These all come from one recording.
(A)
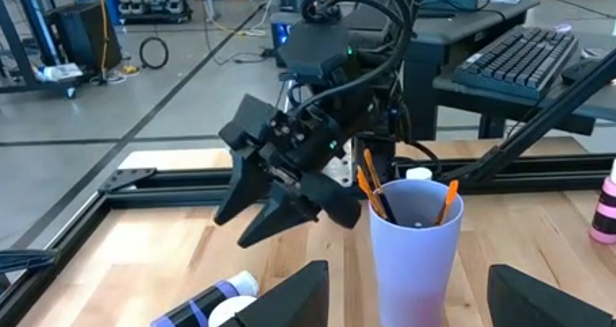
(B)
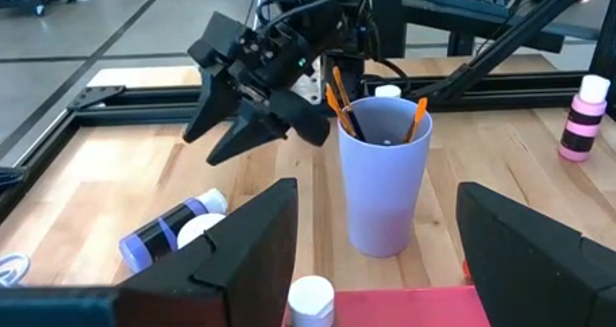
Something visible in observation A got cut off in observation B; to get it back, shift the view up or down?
Up.
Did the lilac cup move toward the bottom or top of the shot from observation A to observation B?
Top.
